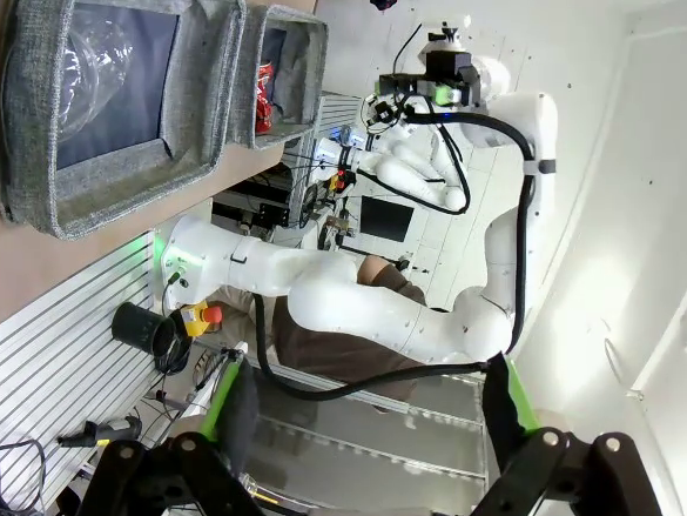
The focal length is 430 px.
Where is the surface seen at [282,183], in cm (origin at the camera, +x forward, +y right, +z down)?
(208.6, -30.4, -36.8)

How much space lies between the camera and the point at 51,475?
56.0 centimetres

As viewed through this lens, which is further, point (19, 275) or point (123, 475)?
point (19, 275)

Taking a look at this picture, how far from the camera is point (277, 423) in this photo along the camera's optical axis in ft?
10.174

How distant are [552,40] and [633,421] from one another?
9.433ft

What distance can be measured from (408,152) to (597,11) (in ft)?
7.941

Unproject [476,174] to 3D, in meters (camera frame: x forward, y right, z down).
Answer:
(3.408, 1.110, -0.698)

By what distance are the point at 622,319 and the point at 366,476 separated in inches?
81.07

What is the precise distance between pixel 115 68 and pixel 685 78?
9.803ft

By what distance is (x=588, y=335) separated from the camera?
2.582m

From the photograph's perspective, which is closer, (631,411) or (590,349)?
(631,411)

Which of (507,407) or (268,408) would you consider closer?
(507,407)

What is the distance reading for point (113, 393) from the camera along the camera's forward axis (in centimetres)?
75.6

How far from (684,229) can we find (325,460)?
278.6 centimetres

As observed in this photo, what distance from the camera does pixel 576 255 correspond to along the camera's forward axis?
3.160 metres

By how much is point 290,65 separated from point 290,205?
121.8cm

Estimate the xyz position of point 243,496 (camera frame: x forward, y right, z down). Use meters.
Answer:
(0.082, -0.022, 0.052)

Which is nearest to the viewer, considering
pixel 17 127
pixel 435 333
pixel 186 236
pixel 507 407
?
pixel 507 407

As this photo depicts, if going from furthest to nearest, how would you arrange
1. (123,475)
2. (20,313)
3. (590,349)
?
(590,349) > (20,313) > (123,475)

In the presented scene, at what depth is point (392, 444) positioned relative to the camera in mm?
3158

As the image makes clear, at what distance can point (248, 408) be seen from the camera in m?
0.124

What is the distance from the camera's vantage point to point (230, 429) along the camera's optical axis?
0.356ft

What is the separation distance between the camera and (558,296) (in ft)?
10.750
